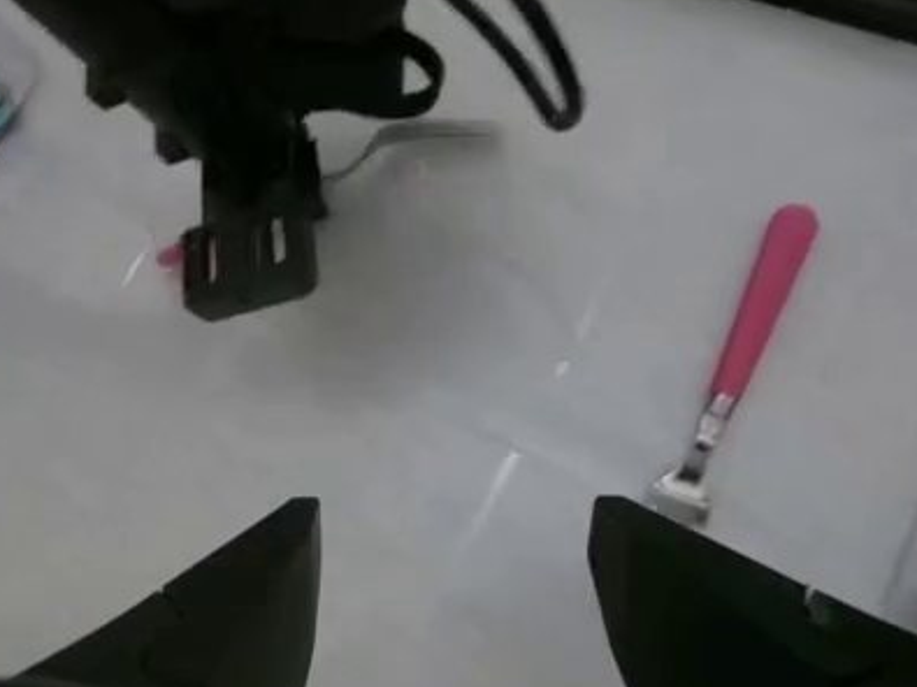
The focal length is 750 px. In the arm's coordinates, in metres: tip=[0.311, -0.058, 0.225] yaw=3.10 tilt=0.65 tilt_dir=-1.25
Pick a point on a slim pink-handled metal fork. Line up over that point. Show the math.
Slim pink-handled metal fork: at (681, 493)
Where the gripper would land: (547, 562)
Error right in the picture ≈ 0.057 m
Error up in the picture ≈ 0.027 m
Picture right, in the arm's axes = (cos(yaw), sin(yaw)) = (cos(3.10), sin(3.10)) = (-0.999, 0.042)
Picture up, in the arm's axes = (-sin(yaw), cos(yaw)) = (-0.042, -0.999)
Move = error right × picture right + error up × picture up = 0.057 × (-0.999, 0.042) + 0.027 × (-0.042, -0.999) = (-0.058, -0.025) m
Goal = tip + move = (0.311, -0.058) + (-0.058, -0.025) = (0.253, -0.083) m
Length of the move = √((-0.058)² + (-0.025)²) = 0.063 m
Lined up already (within 0.02 m)? 0.063 ≥ 0.02, so no
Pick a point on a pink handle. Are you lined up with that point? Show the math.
Pink handle: at (792, 221)
Where the gripper would land: (547, 562)
Error right in the picture ≈ 0.115 m
Error up in the picture ≈ 0.146 m
Picture right, in the arm's axes = (cos(yaw), sin(yaw)) = (cos(3.10), sin(3.10)) = (-0.999, 0.042)
Picture up, in the arm's axes = (-sin(yaw), cos(yaw)) = (-0.042, -0.999)
Move = error right × picture right + error up × picture up = 0.115 × (-0.999, 0.042) + 0.146 × (-0.042, -0.999) = (-0.121, -0.141) m
Goal = tip + move = (0.311, -0.058) + (-0.121, -0.141) = (0.190, -0.199) m
Length of the move = √((-0.121)² + (-0.141)²) = 0.186 m
Lined up (within 0.02 m)? 0.186 ≥ 0.02, so no
